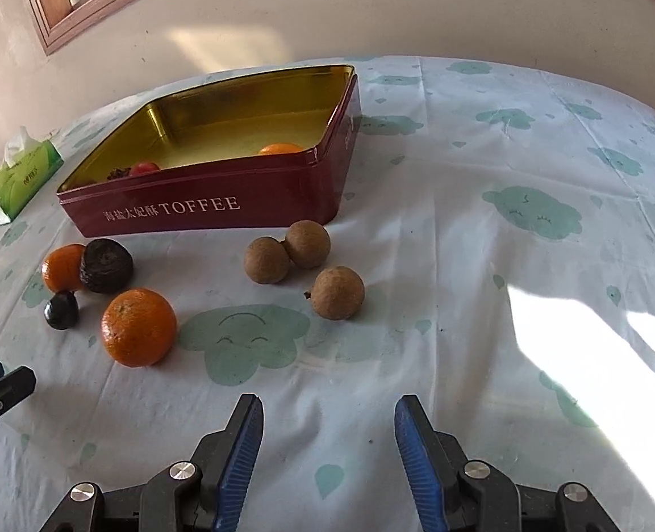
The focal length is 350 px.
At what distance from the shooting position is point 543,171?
0.23 metres

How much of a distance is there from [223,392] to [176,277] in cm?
8.7

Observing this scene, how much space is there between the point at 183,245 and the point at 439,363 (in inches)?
6.88

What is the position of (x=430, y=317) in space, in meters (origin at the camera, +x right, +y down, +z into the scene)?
(0.048, 0.023, 0.156)

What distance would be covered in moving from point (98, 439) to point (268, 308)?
117mm

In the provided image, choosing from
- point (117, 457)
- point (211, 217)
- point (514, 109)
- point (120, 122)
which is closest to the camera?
point (117, 457)

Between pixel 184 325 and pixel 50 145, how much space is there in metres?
0.47

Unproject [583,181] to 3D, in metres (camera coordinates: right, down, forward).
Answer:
(0.199, -0.074, 0.217)

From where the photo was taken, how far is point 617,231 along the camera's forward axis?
18.0 centimetres

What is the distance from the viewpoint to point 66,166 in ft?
1.36

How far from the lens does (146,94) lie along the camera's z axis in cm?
54.0

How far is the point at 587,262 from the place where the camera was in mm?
167

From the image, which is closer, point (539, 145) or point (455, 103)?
point (539, 145)

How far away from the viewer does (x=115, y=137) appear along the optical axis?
292mm

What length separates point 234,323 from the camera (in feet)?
0.56

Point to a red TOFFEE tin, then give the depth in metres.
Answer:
[217, 207], 0.211 metres

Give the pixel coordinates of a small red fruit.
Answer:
[143, 167]

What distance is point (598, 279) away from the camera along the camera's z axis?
158 millimetres

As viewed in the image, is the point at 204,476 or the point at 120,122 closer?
the point at 204,476
